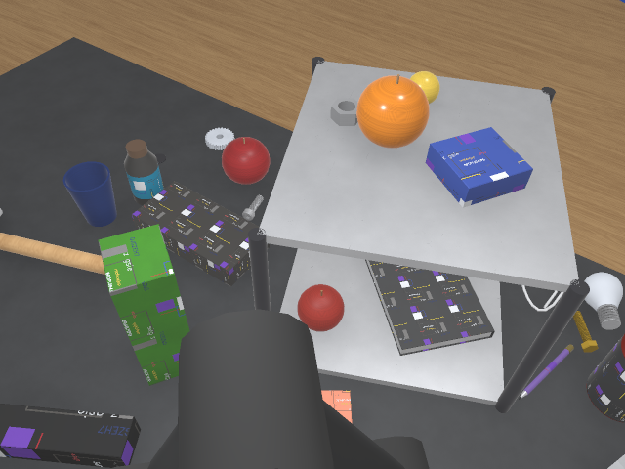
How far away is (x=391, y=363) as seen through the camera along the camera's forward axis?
71.1cm

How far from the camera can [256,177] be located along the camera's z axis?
0.907 metres

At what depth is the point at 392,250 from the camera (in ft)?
1.708

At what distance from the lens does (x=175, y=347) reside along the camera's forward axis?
2.155 feet

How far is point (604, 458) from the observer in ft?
2.119

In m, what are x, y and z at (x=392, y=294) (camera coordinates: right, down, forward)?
(0.111, 0.083, 0.763)

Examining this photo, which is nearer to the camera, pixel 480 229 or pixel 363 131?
pixel 480 229

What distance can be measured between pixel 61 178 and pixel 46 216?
0.290 feet

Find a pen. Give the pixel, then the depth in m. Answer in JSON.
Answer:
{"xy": [547, 370], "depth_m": 0.712}

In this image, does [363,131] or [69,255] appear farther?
[69,255]

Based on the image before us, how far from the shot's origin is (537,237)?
0.536 m

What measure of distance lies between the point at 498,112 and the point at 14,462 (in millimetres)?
696

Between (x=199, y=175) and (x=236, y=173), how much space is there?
92mm

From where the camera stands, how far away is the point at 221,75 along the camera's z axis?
2.255 m

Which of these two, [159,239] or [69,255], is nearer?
[159,239]

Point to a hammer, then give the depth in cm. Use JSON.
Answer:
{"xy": [12, 244], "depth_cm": 81.3}

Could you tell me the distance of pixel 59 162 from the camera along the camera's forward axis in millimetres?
967

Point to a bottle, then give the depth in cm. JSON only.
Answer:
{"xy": [143, 172], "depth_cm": 85.0}

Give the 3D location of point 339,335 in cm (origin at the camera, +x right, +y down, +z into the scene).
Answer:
(3.6, 13.5, 73.7)

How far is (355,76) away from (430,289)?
307 mm
